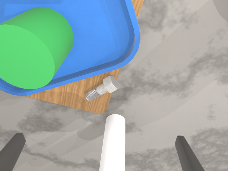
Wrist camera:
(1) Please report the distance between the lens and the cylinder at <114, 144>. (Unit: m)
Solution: 0.17 m
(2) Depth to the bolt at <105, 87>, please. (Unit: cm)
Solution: 17 cm
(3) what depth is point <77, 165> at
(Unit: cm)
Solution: 29 cm
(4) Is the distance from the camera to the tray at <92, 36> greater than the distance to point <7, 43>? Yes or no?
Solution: Yes
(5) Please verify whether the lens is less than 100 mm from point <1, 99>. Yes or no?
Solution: No
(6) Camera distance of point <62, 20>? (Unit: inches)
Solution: 5 in
